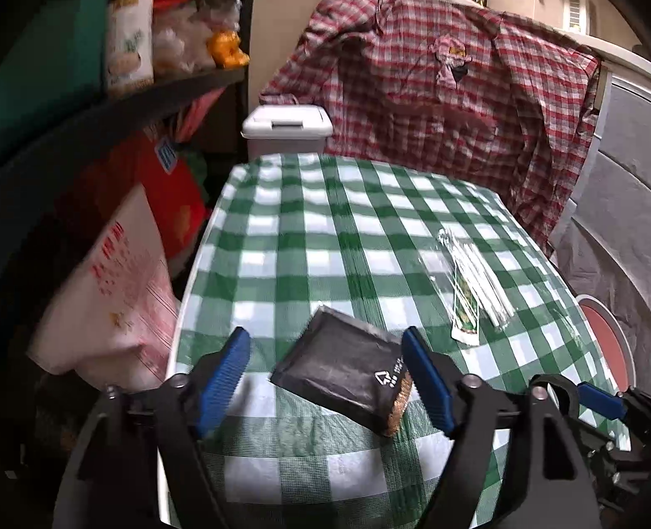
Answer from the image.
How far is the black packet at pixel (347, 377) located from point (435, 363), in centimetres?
8.5 cm
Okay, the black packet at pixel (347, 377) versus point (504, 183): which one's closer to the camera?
the black packet at pixel (347, 377)
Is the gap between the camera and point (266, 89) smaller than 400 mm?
no
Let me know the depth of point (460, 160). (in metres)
0.587 m
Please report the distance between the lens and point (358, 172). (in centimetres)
35.4 cm
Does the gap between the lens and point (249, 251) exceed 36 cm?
no
